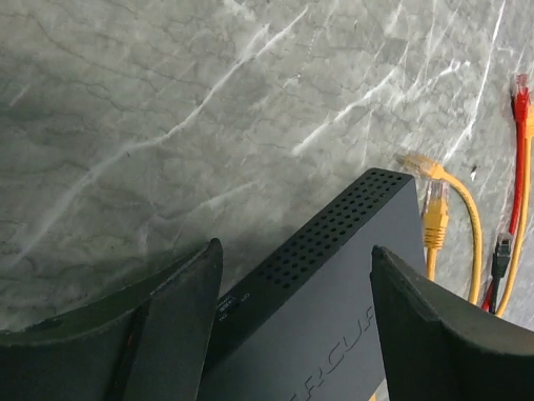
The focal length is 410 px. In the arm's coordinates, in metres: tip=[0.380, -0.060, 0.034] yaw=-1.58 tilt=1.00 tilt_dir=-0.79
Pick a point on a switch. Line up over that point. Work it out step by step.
Switch: at (323, 306)
Where the gripper would land: (251, 237)
Gap right in the image ≈ 0.016 m
Gap up in the image ≈ -0.027 m
Image right, in the arm's axes = (cos(yaw), sin(yaw)) = (cos(-1.58), sin(-1.58)) = (-0.009, -1.000)
Image up, in the arm's axes = (-sin(yaw), cos(yaw)) = (1.000, -0.009)
Move = gap right × image right + gap up × image up = 0.016 × (-0.009, -1.000) + (-0.027) × (1.000, -0.009) = (-0.027, -0.016) m
Goal = tip + move = (0.380, -0.060) + (-0.027, -0.016) = (0.353, -0.076) m
Distance to move = √((-0.027)² + (-0.016)²) = 0.031 m
Lined up to begin with (within 0.02 m)? 0.031 ≥ 0.02, so no
